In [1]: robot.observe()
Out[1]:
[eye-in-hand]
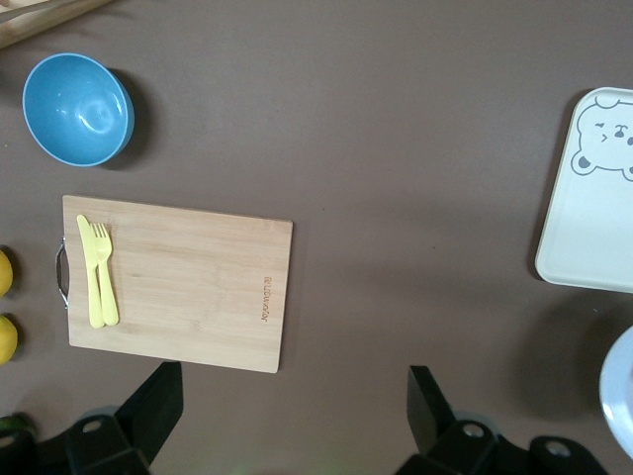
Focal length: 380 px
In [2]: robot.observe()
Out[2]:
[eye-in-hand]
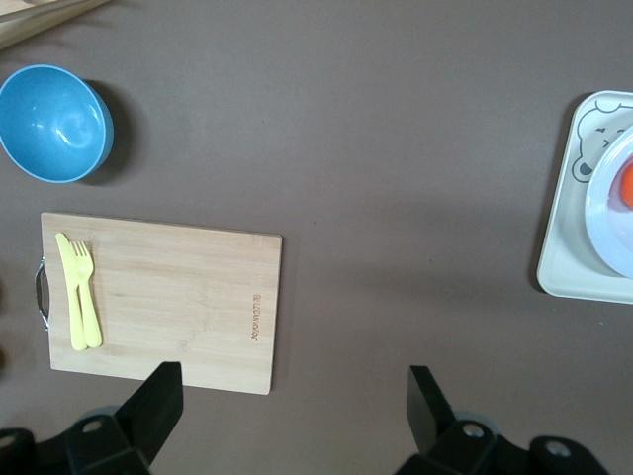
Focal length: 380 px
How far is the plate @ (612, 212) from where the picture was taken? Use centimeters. about 50.0 cm
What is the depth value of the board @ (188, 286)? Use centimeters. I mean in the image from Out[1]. about 56.3 cm
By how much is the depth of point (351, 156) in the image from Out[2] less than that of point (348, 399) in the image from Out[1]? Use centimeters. 11.1 cm
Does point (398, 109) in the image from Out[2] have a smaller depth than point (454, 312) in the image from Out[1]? yes
